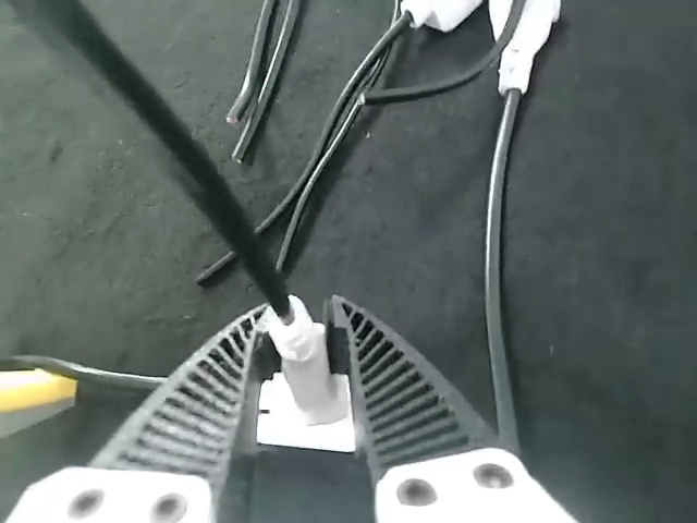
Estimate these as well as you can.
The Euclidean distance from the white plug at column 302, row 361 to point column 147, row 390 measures 9.1 centimeters.
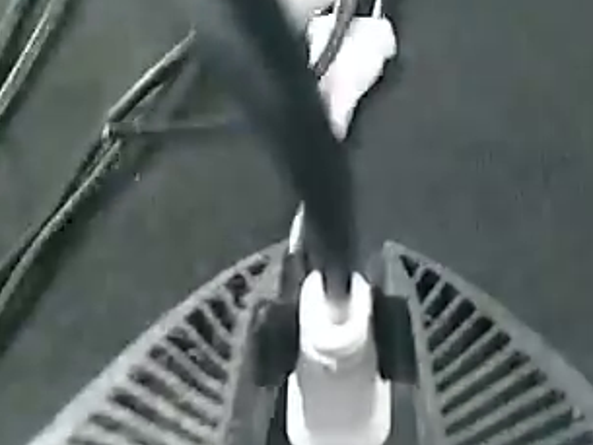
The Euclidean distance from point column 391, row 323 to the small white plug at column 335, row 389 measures 1.3 centimeters.
